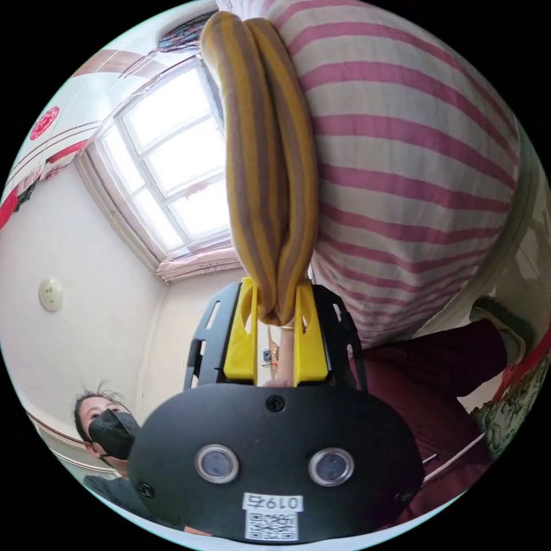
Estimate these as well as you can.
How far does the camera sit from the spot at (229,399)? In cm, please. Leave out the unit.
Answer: 4
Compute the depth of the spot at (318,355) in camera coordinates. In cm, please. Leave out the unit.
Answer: 7
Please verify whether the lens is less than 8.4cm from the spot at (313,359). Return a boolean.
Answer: True
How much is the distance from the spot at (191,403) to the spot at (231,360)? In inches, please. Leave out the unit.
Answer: 1
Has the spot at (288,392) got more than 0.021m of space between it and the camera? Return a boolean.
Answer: True
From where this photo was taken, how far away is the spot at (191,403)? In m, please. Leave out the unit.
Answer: 0.04
